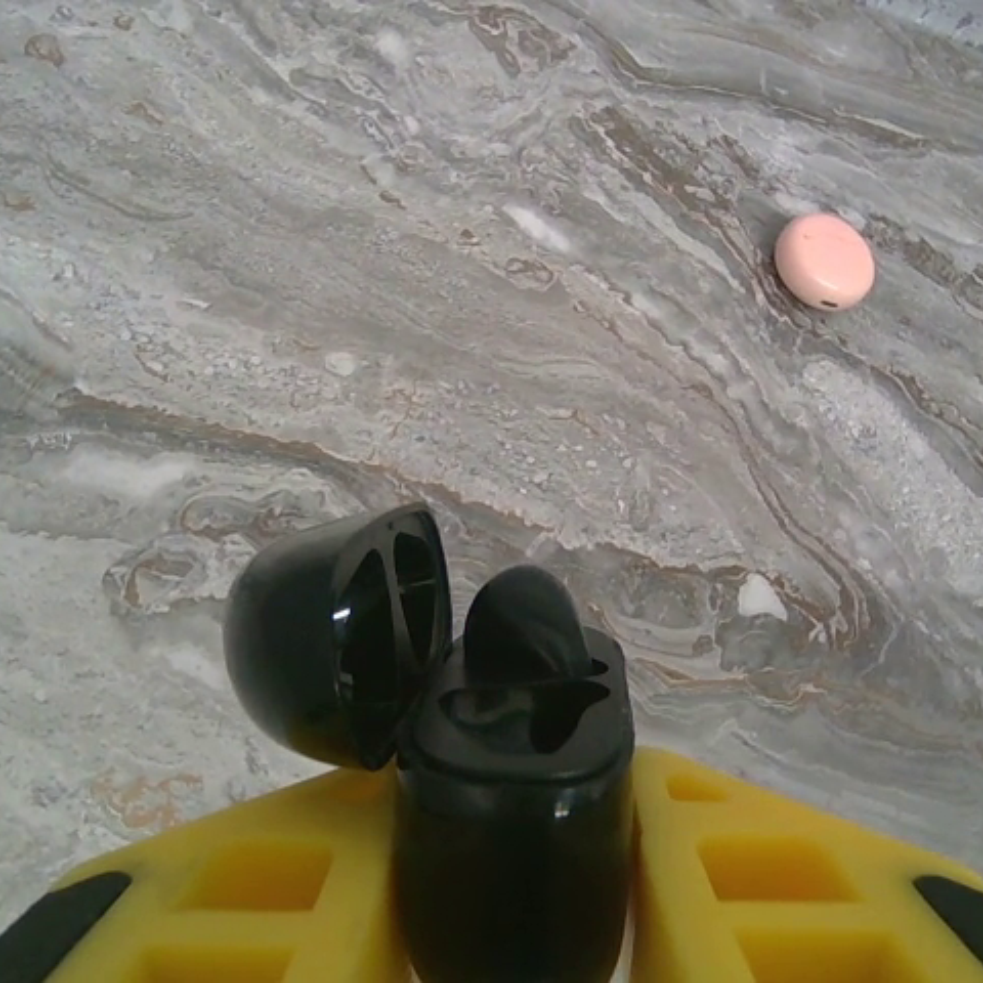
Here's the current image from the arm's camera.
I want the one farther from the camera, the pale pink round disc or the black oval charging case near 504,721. the pale pink round disc
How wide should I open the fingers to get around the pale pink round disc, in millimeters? 49 millimetres
